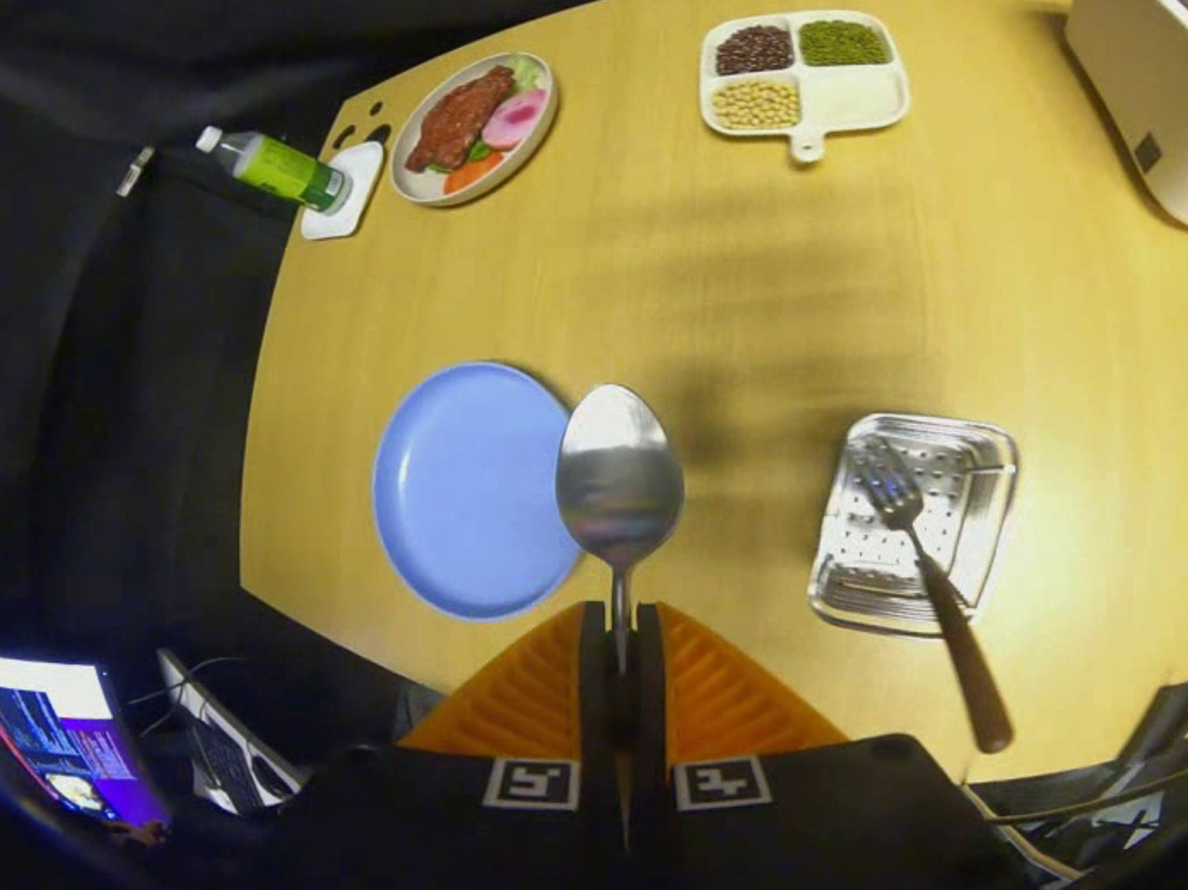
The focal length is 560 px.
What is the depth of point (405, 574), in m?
0.403
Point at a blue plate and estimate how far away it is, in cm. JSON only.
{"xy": [465, 487], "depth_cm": 41.4}
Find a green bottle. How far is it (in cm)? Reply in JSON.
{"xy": [277, 166], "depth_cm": 49.4}
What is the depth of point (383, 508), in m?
0.424
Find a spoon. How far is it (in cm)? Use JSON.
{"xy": [619, 487], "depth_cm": 13.8}
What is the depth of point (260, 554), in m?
0.556
